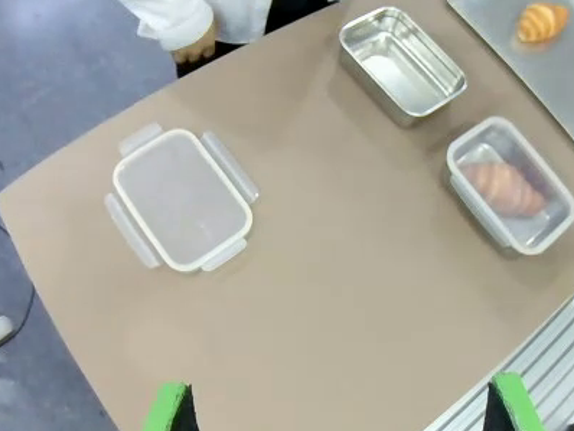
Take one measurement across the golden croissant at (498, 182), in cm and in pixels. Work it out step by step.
True size: about 10.9 cm
Endpoints: (479, 163), (531, 215)
Size in the image = sqrt((531 - 479)^2 + (215 - 163)^2) = 74 px
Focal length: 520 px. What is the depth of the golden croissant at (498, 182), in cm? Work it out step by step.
Depth = focal length * true size / size in the image = 520 * 10.9 / 74 = 76.6 cm
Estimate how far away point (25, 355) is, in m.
1.372
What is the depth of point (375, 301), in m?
0.674
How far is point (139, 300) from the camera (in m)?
0.623
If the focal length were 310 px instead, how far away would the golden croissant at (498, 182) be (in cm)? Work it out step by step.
Depth = focal length * true size / size in the image = 310 * 10.9 / 74 = 45.7 cm
